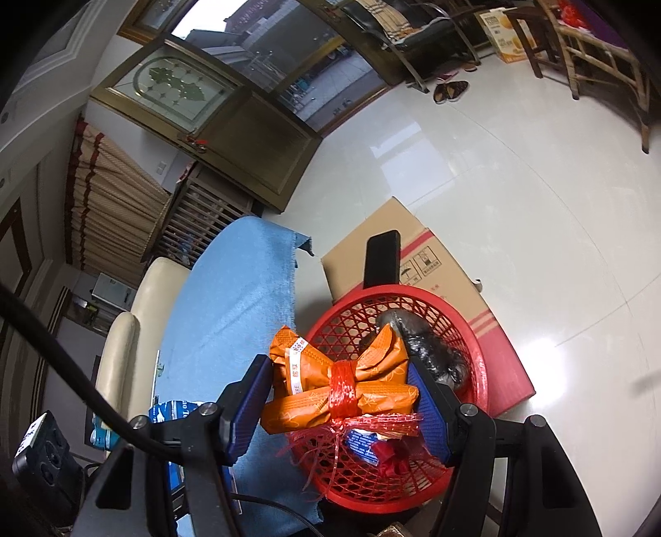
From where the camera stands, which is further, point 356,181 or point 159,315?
point 356,181

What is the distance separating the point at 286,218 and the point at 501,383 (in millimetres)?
1878

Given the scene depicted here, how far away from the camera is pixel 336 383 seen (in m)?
0.099

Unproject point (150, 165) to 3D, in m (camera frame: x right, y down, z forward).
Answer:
(-2.079, -1.428, 2.066)

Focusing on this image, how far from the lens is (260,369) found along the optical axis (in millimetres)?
102

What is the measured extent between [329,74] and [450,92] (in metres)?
1.412

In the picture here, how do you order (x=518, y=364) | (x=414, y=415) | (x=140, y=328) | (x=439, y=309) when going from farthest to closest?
(x=140, y=328), (x=518, y=364), (x=439, y=309), (x=414, y=415)

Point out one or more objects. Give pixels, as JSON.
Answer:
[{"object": "red plastic mesh basket", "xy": [475, 372]}]

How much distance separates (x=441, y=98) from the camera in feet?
3.851

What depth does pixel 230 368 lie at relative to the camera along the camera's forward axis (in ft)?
1.137

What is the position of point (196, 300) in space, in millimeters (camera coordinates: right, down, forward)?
(-381, 26, 632)

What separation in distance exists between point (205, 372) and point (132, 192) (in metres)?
3.191

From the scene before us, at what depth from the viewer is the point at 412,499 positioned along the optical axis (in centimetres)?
15.5

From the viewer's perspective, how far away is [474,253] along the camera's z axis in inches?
30.02

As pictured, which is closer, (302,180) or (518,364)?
(518,364)

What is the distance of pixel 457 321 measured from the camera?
0.199 meters

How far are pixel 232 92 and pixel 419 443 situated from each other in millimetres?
2441

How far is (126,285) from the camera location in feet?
11.142
